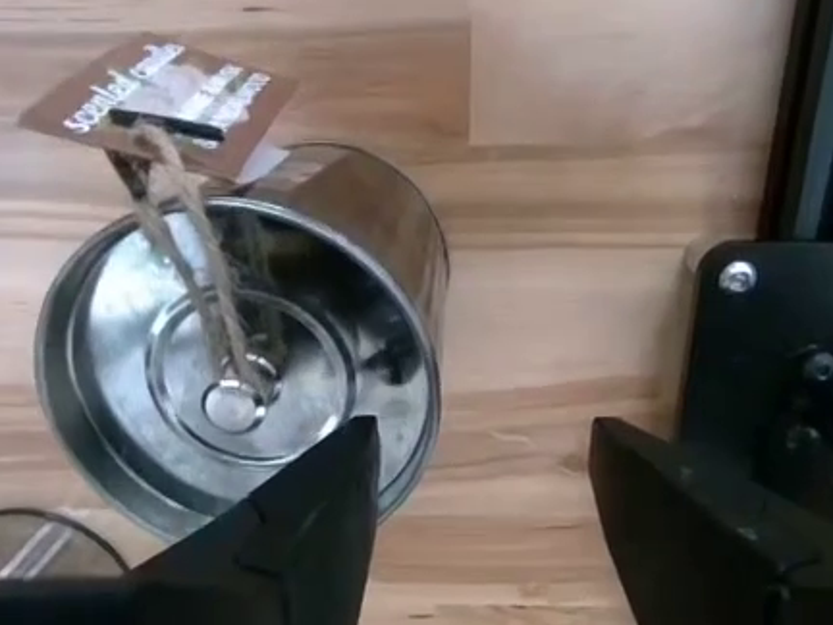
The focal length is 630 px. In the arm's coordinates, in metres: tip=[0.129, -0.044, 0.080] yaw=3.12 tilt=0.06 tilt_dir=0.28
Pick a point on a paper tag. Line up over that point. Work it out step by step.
Paper tag: pixel (159, 91)
Spot straight below the gripper: (488, 276)
Error right in the picture ≈ -0.064 m
Error up in the picture ≈ 0.057 m
Picture right, in the arm's axes = (cos(yaw), sin(yaw)) = (cos(3.12), sin(3.12)) = (-1.000, 0.022)
Picture up, in the arm's axes = (-sin(yaw), cos(yaw)) = (-0.022, -1.000)
Move = error right × picture right + error up × picture up = -0.064 × (-1.000, 0.022) + 0.057 × (-0.022, -1.000) = (0.063, -0.058) m
Target = tip + move = (0.129, -0.044) + (0.063, -0.058) = (0.192, -0.102) m
Distance to move = √(0.063² + (-0.058)²) = 0.086 m
Lined up before the move (within 0.02 m)? 0.086 ≥ 0.02, so no
